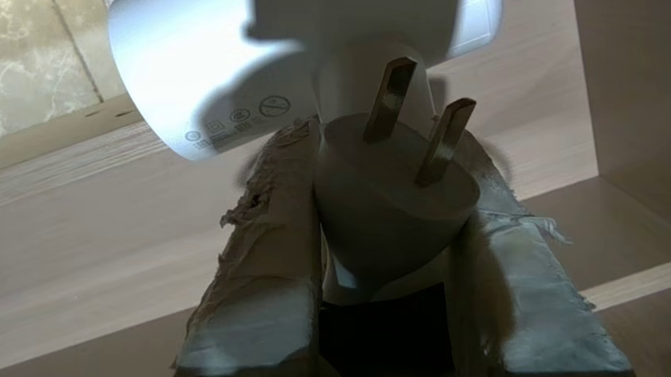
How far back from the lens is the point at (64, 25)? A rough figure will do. ~58 cm
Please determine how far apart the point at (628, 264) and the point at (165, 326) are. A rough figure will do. ~34 cm
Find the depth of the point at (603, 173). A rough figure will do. ~39 cm
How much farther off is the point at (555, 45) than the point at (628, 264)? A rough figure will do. ~5 cm
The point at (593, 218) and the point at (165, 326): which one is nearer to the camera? The point at (593, 218)
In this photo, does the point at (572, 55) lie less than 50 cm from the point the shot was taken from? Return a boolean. True
